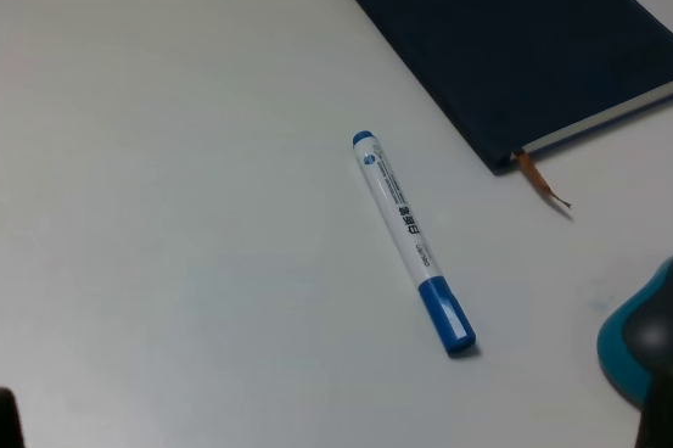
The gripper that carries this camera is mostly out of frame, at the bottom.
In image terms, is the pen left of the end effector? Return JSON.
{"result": false}
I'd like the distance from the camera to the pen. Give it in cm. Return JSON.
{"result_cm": 39.3}
